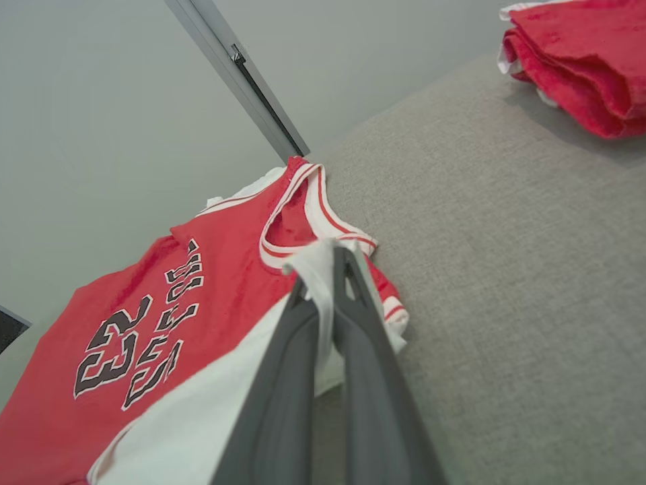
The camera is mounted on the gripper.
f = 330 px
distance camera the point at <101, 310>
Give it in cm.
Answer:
36.0
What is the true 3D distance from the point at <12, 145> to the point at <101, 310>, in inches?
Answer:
23.9
